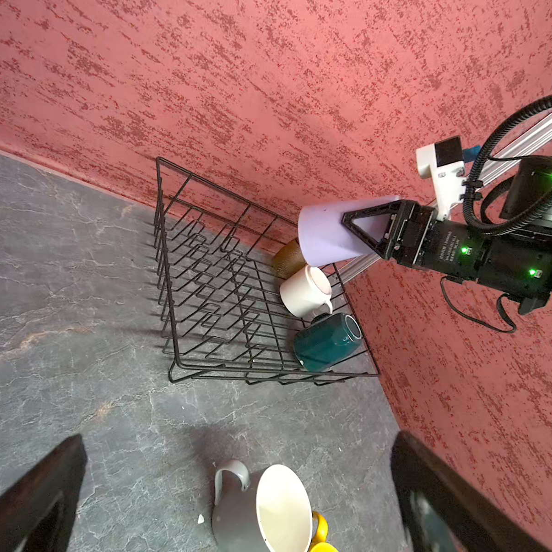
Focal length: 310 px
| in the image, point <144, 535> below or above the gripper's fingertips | below |
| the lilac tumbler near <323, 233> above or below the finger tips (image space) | above |
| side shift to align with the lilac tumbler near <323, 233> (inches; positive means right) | 5 |
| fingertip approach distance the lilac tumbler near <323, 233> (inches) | 14 |
